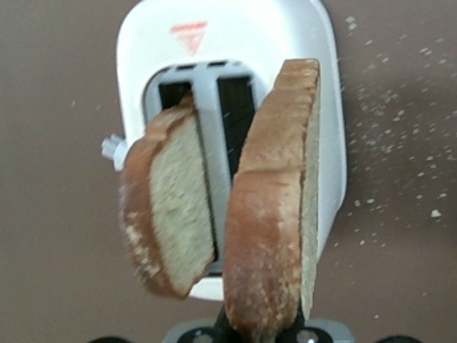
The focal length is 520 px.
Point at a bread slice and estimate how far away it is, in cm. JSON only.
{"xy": [166, 215], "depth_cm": 29.6}
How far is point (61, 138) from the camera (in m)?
0.549
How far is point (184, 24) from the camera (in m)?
0.326
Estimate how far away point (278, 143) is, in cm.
15.4
